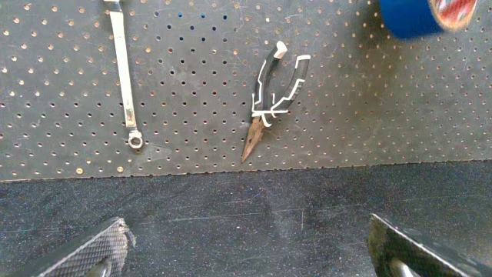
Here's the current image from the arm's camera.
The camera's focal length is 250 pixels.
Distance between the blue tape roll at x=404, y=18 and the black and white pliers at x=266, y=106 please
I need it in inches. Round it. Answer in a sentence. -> I get 7 in.
